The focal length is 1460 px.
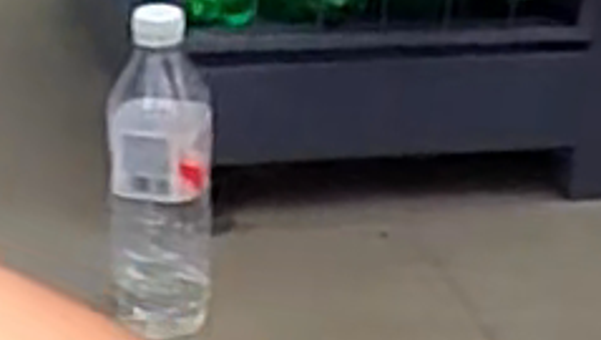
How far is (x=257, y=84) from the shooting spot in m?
1.11

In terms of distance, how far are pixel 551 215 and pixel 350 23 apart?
21.8cm

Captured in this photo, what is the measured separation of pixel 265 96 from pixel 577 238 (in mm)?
263

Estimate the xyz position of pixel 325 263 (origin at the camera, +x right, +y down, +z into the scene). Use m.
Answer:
(0.019, 0.072, 1.135)

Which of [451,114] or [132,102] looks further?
[451,114]

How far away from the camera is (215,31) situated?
1097mm

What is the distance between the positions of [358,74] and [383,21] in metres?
0.07

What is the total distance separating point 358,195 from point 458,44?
14.1cm

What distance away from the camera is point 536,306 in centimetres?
110.0

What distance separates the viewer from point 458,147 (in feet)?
3.86

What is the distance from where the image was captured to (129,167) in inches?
36.81

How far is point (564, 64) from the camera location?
3.807 feet

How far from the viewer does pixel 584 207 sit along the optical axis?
1.18 m

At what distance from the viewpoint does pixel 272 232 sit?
1.15 meters

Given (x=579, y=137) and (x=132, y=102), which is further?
(x=579, y=137)

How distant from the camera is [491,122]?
1.17 metres

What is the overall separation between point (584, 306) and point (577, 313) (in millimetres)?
10

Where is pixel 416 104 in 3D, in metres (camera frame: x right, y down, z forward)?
(0.088, -0.050, 1.141)

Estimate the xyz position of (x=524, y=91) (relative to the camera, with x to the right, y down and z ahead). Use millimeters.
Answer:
(172, -60, 1160)

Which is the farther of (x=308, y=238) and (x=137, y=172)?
(x=308, y=238)

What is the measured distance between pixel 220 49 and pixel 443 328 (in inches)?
10.36
